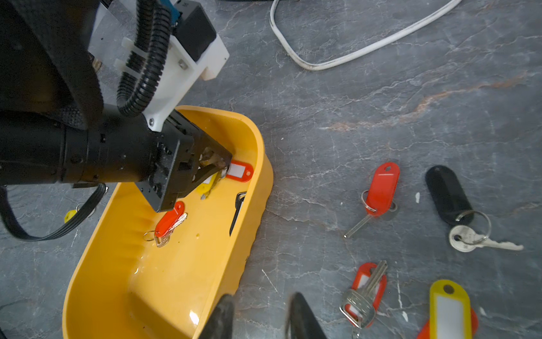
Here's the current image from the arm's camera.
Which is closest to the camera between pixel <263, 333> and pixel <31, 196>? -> Pixel <263, 333>
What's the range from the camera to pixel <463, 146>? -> 197 millimetres
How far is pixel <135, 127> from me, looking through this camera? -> 156 millimetres
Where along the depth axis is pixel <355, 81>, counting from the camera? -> 255 millimetres
